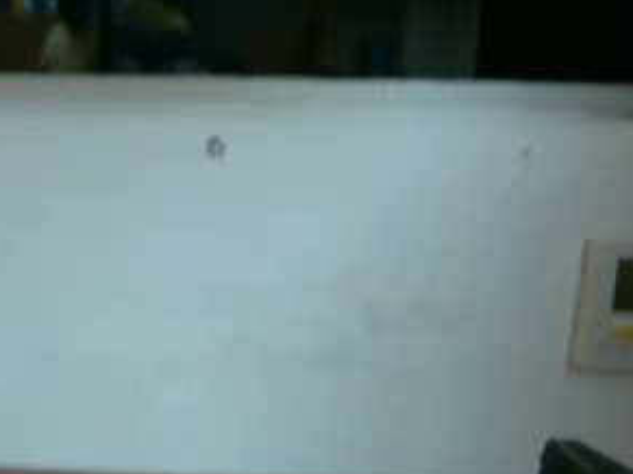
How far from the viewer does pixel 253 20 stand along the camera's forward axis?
659 mm

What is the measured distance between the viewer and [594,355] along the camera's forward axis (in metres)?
0.73

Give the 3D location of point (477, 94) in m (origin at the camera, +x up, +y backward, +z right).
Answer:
(0.129, -0.664, 0.141)

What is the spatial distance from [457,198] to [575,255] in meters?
0.12

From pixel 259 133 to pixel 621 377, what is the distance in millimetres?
418

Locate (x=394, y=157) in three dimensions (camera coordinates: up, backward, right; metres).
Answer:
(0.073, -0.662, 0.068)

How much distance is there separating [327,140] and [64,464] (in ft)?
1.35

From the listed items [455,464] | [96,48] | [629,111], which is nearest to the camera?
[96,48]

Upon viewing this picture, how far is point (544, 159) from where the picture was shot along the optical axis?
0.68 m

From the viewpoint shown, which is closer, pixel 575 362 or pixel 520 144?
pixel 520 144

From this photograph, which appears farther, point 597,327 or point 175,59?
point 597,327

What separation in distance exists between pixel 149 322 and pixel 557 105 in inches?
16.72

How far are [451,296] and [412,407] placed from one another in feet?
0.38

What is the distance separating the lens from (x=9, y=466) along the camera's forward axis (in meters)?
0.67

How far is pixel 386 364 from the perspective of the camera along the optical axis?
2.311 feet

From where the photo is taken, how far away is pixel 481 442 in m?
0.73

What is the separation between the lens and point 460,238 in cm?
68.7

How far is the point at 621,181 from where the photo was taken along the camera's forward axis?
2.279 ft

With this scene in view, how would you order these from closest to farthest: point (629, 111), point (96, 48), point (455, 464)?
point (96, 48) < point (629, 111) < point (455, 464)

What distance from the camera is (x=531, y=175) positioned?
682 mm

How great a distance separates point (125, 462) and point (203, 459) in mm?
78

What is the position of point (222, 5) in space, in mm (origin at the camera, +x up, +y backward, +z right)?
(218, -652, -88)
